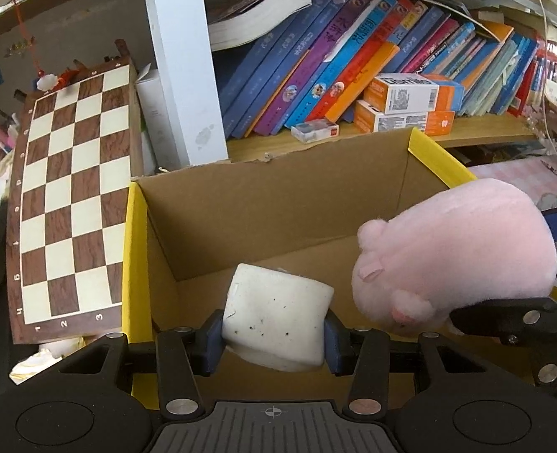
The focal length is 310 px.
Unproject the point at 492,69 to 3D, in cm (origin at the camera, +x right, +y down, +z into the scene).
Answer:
(38.1, -28.4, 40.6)

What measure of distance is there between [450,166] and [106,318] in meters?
0.286

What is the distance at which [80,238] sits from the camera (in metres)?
0.219

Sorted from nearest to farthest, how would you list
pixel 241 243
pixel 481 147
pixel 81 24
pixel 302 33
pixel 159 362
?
pixel 159 362, pixel 241 243, pixel 302 33, pixel 81 24, pixel 481 147

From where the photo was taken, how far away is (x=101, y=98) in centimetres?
26.3

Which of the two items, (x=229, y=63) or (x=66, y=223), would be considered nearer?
(x=66, y=223)

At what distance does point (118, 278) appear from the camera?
0.697 feet

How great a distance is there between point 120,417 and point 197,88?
257 mm

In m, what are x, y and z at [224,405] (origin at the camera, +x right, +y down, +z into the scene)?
(-0.012, 0.039, 0.059)

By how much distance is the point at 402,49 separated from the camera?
1.181ft

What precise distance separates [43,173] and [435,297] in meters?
0.321

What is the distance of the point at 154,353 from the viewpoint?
90mm

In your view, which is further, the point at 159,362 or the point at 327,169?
the point at 327,169

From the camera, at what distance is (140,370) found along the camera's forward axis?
89 mm

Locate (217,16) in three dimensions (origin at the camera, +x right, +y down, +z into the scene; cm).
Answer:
(-6.1, -21.5, 26.2)

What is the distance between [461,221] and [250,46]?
316mm

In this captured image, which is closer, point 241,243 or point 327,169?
point 327,169

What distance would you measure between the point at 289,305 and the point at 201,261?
152mm

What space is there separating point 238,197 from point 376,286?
0.470 feet

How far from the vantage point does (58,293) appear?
20.3cm

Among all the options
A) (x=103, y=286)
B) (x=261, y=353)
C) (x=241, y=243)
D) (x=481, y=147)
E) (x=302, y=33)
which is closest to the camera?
(x=261, y=353)

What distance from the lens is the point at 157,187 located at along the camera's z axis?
0.693ft

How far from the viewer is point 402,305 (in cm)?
11.2
